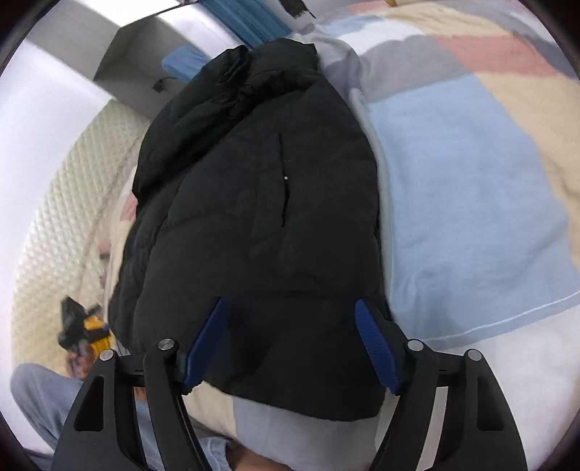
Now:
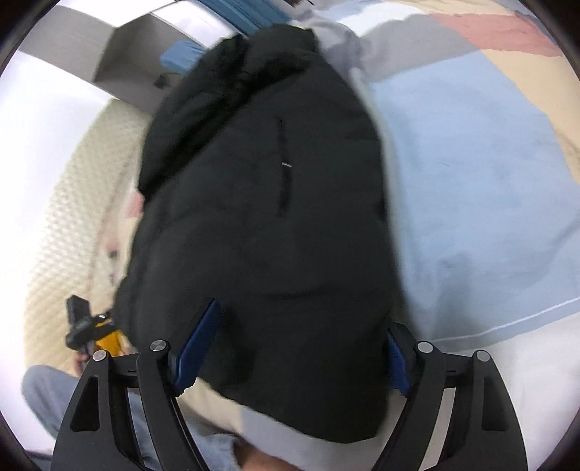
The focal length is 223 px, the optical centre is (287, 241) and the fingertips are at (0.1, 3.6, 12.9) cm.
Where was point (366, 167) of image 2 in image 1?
[363, 187]
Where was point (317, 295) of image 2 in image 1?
[316, 300]
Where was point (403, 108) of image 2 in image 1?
[397, 130]
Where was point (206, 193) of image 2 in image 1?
[208, 201]
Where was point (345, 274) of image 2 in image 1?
[340, 281]
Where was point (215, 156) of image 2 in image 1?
[216, 165]
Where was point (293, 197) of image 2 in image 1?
[294, 209]
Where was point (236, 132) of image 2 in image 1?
[238, 143]
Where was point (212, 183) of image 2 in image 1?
[214, 192]
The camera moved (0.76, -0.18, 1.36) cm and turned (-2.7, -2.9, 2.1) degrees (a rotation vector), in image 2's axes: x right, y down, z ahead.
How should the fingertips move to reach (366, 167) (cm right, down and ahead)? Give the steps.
Same point in image 1: (363, 187)
Lens distortion: small
With the camera's turn undone = (363, 187) rotated by (2.7, 2.9, -2.1) degrees = (375, 172)
Disparity in x = 375 − 366 = 9 px, too small to triangulate
Depth by eye ≈ 13.0 cm
Right of the camera ≈ 5.0 cm
Down from the camera ≈ -4.7 cm
Offset = (right, down, depth) − fingertips = (5.0, -4.7, 13.0) − (0.1, 3.6, 12.9) = (4.9, -8.3, 0.1) cm
Between the fingers? no
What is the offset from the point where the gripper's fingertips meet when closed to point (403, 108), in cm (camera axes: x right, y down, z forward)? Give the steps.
Same point in image 1: (397, 130)
Lens distortion: too large to triangulate
Depth by eye ≈ 14.2 cm
Right of the camera ≈ 9.6 cm
Down from the camera ≈ -11.0 cm
Offset = (right, down, depth) − fingertips = (9.6, -11.0, 14.2) − (0.1, 3.6, 12.9) = (9.5, -14.6, 1.3) cm
Between the fingers? no
